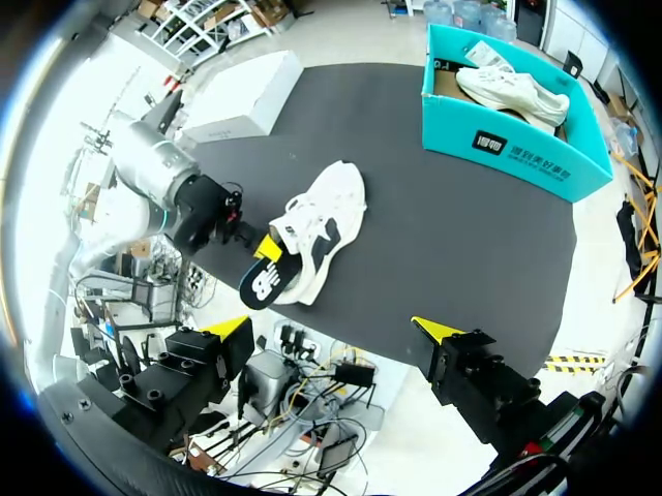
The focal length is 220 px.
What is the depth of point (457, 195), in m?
0.36
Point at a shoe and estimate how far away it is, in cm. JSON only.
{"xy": [331, 202], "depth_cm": 35.9}
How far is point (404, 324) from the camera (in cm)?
36.1
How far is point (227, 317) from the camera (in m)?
1.44
